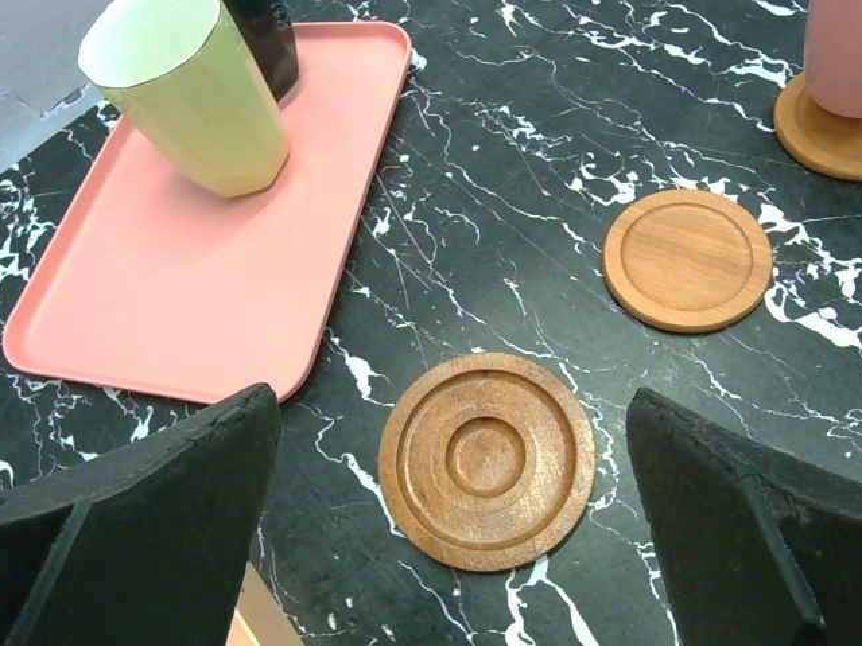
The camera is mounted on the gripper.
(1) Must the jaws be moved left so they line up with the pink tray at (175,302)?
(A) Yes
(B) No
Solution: (A)
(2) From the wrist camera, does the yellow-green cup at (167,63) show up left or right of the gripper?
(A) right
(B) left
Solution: (B)
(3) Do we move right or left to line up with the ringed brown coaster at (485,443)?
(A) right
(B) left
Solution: (A)
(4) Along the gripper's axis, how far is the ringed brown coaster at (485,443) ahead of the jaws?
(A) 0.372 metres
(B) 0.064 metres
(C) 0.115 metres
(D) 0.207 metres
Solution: (B)
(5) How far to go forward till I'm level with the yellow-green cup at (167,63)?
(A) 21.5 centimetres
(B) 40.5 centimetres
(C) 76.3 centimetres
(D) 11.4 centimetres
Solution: (A)
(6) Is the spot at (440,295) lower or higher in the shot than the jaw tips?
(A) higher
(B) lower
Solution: (A)
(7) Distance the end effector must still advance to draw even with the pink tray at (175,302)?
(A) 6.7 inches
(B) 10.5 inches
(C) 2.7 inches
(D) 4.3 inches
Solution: (A)
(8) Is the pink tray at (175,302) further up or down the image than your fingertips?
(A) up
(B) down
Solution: (A)
